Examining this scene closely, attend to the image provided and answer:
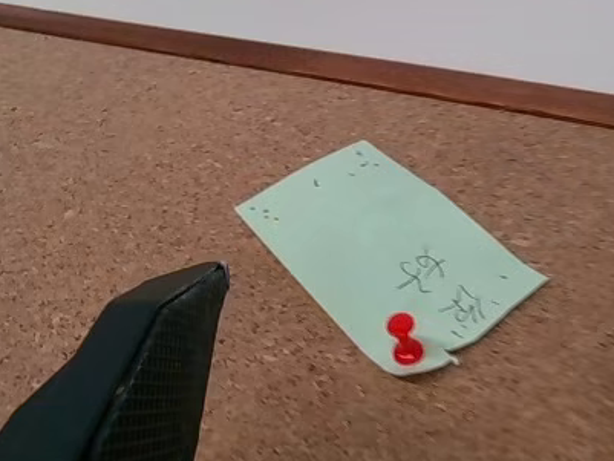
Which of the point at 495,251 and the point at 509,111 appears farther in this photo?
the point at 509,111

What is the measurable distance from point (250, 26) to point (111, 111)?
90 millimetres

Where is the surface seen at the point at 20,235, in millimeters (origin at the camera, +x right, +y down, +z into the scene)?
(-90, 1, 200)

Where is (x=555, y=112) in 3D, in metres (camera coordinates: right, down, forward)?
(0.087, -0.041, 0.202)

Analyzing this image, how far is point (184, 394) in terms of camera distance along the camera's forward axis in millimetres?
83

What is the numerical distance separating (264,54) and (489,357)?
0.168m

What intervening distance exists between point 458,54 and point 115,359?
0.227 meters

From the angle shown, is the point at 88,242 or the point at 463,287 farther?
the point at 88,242

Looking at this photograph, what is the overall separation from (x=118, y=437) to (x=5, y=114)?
8.86 inches

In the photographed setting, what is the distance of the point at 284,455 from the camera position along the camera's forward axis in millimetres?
135

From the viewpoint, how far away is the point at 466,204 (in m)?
0.180

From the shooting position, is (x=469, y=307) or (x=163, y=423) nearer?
(x=163, y=423)

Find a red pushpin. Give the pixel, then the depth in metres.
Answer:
(406, 339), 0.149 metres

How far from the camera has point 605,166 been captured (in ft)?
0.598

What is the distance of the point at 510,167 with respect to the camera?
188 mm

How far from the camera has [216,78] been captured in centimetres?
25.2

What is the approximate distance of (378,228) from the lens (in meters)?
0.178

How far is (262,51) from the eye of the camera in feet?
0.849
